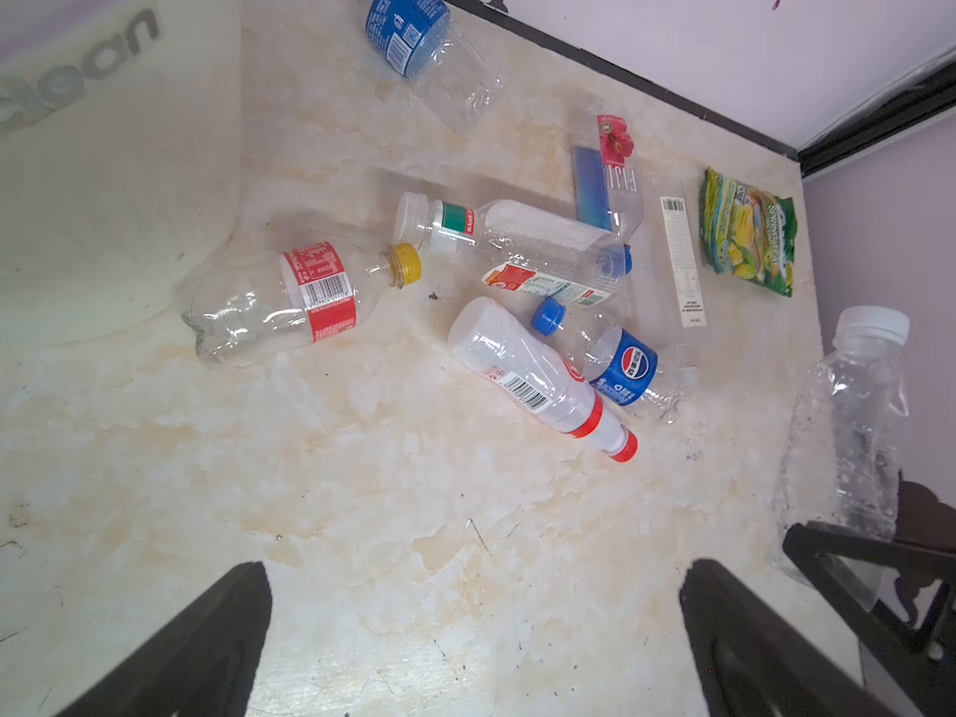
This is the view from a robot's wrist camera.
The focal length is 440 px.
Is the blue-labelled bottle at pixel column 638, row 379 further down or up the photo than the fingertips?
Up.

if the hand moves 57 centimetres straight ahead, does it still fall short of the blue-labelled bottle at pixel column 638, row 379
No.

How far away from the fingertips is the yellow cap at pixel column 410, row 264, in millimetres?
About 268 millimetres.

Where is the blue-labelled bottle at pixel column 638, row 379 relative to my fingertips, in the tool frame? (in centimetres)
15.3 centimetres to the right, 12.1 centimetres down, 27.4 centimetres forward.

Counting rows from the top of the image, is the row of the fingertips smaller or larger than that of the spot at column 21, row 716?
Smaller.

